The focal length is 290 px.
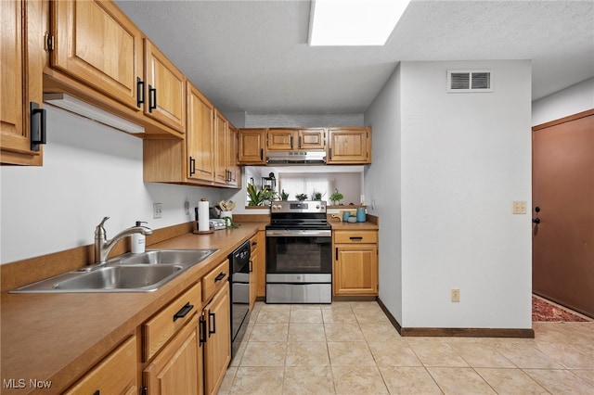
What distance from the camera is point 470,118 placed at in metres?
2.58

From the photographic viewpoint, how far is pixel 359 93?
3.32 m

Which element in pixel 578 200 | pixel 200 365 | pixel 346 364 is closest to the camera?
pixel 200 365

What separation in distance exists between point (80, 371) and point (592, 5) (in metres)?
3.11

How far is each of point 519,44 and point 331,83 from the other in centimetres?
158

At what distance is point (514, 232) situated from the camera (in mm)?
2566

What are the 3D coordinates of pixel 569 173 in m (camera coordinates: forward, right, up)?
(3.14, 2.97, 0.26)

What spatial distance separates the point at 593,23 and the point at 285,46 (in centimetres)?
218

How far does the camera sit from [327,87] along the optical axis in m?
3.14

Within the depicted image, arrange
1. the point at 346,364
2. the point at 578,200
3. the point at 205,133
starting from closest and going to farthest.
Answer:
the point at 346,364 < the point at 205,133 < the point at 578,200

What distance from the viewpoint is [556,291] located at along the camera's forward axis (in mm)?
3311

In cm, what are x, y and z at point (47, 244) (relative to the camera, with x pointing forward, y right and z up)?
(133, -115, -22)

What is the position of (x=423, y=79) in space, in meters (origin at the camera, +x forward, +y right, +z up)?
(2.59, 1.14, 1.06)

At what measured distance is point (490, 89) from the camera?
2.57 metres

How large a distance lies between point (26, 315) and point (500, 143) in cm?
325

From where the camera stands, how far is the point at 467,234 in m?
2.58

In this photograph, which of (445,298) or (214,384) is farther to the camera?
(445,298)

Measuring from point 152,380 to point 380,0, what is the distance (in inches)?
85.8

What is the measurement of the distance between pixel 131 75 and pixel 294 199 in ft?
9.72

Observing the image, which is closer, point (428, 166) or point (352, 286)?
point (428, 166)

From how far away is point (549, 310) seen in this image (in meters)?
3.13

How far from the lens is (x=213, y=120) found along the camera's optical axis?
107 inches
